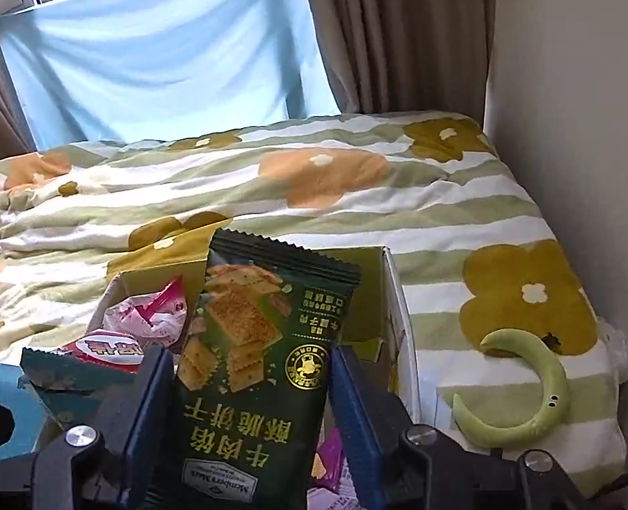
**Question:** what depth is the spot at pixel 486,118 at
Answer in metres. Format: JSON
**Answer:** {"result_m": 1.28}

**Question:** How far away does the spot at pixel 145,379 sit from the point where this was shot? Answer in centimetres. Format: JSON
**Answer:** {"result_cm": 9}

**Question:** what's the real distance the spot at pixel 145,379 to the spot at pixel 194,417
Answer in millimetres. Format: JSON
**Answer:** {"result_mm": 19}

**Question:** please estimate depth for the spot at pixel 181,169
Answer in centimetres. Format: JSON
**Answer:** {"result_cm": 99}

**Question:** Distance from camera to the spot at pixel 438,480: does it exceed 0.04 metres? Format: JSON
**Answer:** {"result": true}

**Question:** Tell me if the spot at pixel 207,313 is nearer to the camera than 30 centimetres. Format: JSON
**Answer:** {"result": true}

